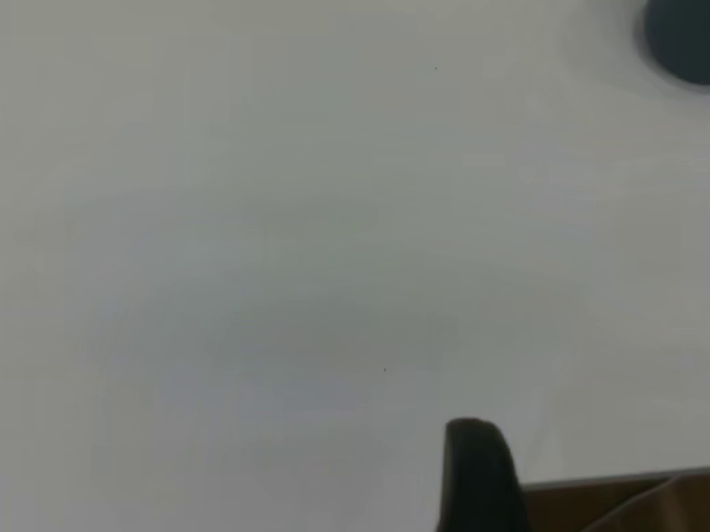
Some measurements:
From this vantage point, how far off is the spot at (125, 525), in inches?
Answer: The camera is 17.3 inches from the spot at (125, 525).
quick check: the spot at (681, 483) or the spot at (630, 33) closer to cam?
Answer: The spot at (630, 33) is nearer.
Which is nearer in depth, the spot at (374, 487) or the spot at (427, 145)?
Answer: The spot at (374, 487).
Measure the straight-line distance from the spot at (125, 525) to the spot at (681, 483). [inches]
Answer: 41.5 inches
Tell me how far into the scene the spot at (707, 429) sits, measured from the camera. [inches]
Answer: That's 18.5 inches.
I'd like the distance from the camera to the spot at (120, 347). [inches]
Answer: 19.1 inches.
